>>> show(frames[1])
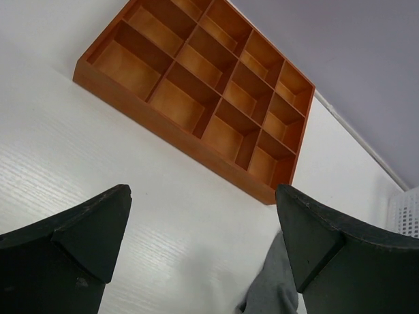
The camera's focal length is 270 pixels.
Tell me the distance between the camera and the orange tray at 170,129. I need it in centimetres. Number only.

34.8

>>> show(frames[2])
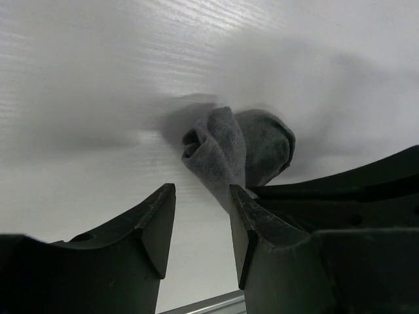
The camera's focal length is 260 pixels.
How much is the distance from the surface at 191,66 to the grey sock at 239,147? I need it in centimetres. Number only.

6.1

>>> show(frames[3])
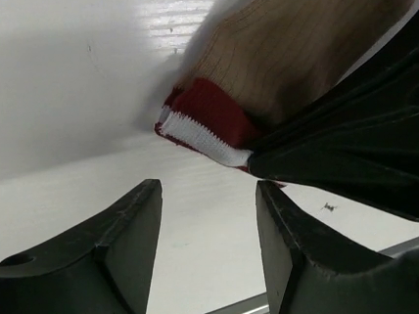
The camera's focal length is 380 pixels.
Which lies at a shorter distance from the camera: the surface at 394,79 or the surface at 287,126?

surface at 394,79

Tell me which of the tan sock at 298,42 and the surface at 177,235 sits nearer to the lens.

tan sock at 298,42

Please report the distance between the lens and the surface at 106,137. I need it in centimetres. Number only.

16.3

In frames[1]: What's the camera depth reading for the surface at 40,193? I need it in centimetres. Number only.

28.4

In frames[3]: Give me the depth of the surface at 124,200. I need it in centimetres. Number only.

12.0

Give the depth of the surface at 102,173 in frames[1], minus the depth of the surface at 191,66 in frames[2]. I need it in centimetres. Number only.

15.8

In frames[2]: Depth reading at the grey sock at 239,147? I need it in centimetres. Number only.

16.9

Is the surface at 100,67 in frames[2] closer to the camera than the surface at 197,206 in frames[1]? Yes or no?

Yes

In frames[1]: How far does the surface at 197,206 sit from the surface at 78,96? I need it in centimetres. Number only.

21.0

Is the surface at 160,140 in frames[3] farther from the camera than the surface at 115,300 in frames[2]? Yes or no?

Yes

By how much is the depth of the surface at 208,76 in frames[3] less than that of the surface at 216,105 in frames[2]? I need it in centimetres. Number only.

2.5

